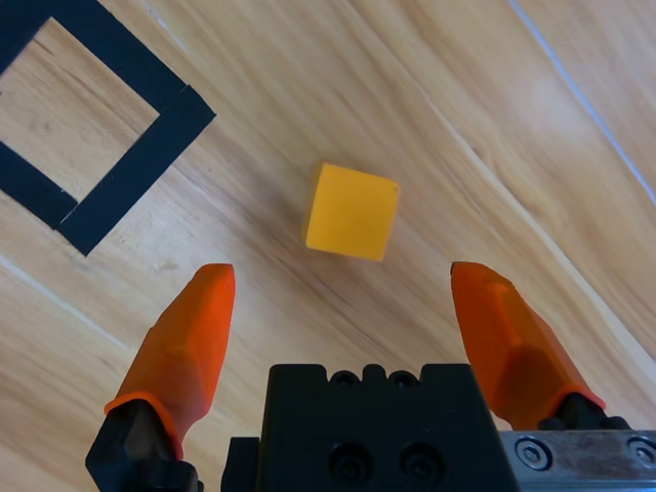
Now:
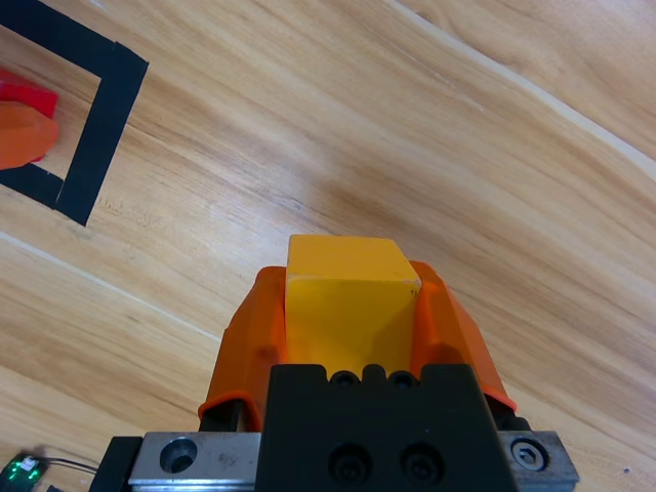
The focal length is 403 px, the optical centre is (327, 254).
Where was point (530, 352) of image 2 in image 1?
hidden
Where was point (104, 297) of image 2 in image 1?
[81, 335]
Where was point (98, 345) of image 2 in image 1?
[54, 387]
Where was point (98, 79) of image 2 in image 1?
[156, 114]
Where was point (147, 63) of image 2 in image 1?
[214, 114]
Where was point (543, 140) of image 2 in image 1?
[540, 278]
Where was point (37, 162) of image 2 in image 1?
[53, 176]
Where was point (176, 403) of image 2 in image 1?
hidden
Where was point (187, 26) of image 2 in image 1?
[266, 93]
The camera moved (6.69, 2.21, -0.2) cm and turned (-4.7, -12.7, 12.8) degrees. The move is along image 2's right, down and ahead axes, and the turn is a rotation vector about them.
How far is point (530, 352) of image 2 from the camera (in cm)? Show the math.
Same point in image 1: hidden, so can't triangulate
Estimated depth ≈ 25.7 cm
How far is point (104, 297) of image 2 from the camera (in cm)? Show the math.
Same point in image 1: (81, 335)
Lens distortion: small
Corrected for the turn = (81, 335) rotated by (4.7, 12.7, -12.8) degrees = (210, 333)
Disparity in x = 210 − 104 = 106 px
Pixels from centre = 210 − 327 = -117 px
Depth = (focal length × move right − pixels from centre × move ahead) / disparity = (403 × 6.69 − (-117) × (-0.2)) / 106 = (2696.07 − 23.4) / 106 = 2672.67 / 106 = 25.2 cm
